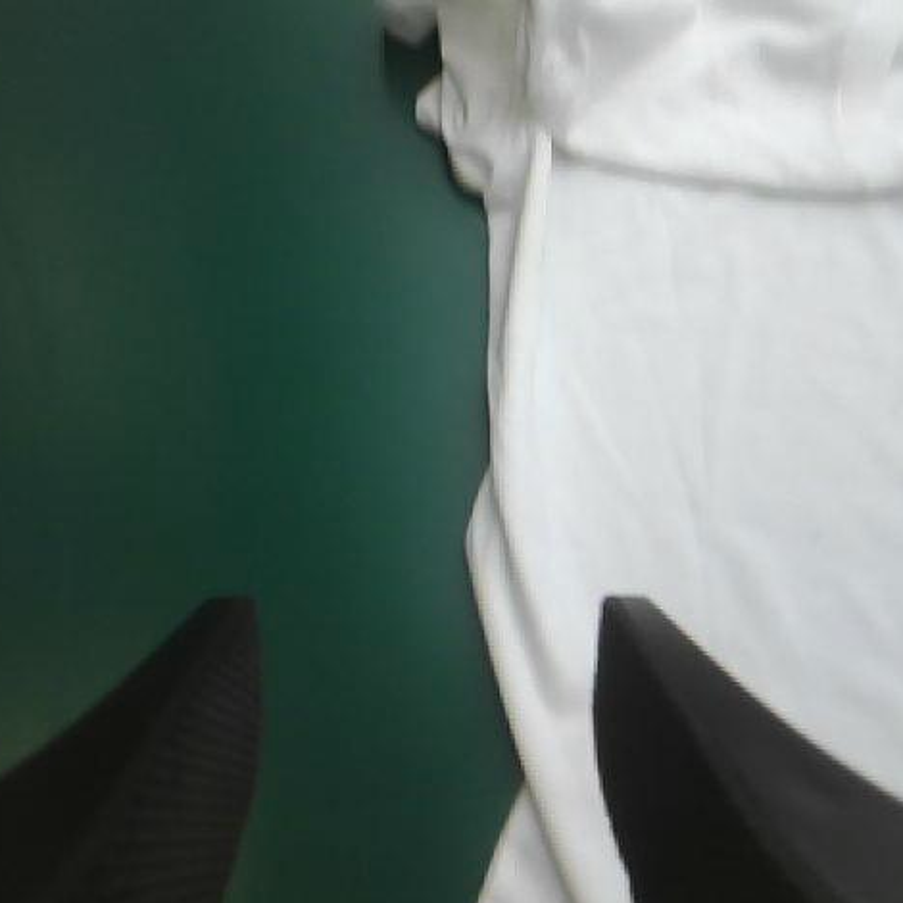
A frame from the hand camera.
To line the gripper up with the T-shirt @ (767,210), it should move 15.3cm to the right and 0.6cm up.
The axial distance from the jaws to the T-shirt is 32.6cm.
